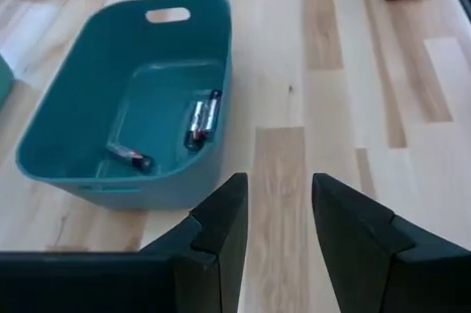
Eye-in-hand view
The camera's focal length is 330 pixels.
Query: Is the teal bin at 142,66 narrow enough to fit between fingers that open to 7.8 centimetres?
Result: No
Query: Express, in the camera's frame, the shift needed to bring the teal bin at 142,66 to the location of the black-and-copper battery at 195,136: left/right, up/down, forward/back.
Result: 7.3 centimetres right, 8.0 centimetres down and 7.4 centimetres back
